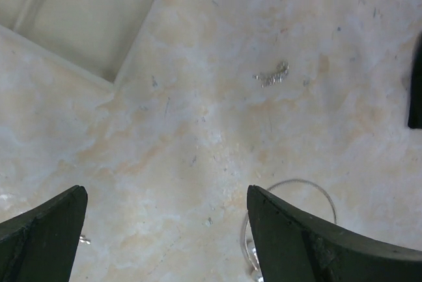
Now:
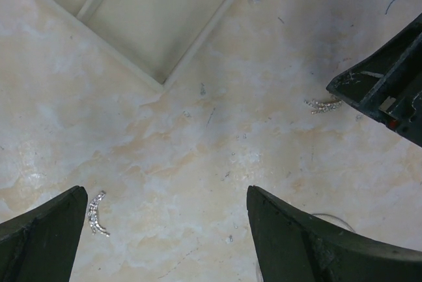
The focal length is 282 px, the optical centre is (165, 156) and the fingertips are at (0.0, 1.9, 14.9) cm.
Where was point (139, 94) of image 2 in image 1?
[92, 96]
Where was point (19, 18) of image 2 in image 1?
out of view
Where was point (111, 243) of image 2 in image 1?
[93, 249]
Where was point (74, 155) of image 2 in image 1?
[39, 168]
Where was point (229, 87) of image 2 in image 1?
[179, 75]
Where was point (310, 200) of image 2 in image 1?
[277, 169]
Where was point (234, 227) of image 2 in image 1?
[211, 209]
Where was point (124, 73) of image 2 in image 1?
[73, 78]
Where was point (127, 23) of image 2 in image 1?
[67, 29]
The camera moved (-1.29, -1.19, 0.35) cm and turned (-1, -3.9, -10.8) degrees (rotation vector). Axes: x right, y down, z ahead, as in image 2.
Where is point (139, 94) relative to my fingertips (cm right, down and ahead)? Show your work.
Same point in image 1: (92, 96)
Lens distortion: small
Without the rotation = (92, 96) rotated by (1, 3.9, 10.8) degrees = (125, 81)
Parallax in x = 125 − 139 = -14 px
Pixels from centre = 125 − 165 = -40 px
Depth = (focal length × move right − pixels from centre × move ahead) / parallax = (282 × (-1.29) − (-40) × 0.35) / (-14) = (-363.78 − (-14)) / (-14) = -349.78 / (-14) = 25.0 cm
Right of the camera = (x − centre x) × depth / focal length = (139 − 165) × 25.0 / 282 = -2.3 cm
Down from the camera = (y − centre y) × depth / focal length = (94 − 156) × 25.0 / 282 = -5.5 cm
From the fingertips = (right, down, depth) − fingertips = (-2.3, -5.5, 25.0) − (0.0, 1.9, 14.9) = (-2.3, -7.4, 10.1) cm
Would the fingertips close on that exact spot? no
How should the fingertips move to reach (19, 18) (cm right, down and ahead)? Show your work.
Same point in image 1: out of view, so can't triangulate
Estimated depth ≈ 22.6 cm
Right of the camera ≈ -11.8 cm
Down from the camera ≈ -11.2 cm
From the fingertips = (right, down, depth) − fingertips = (-11.8, -11.2, 22.6) − (0.0, 1.9, 14.9) = (-11.8, -13.1, 7.7) cm
Would the fingertips close on that exact spot? no
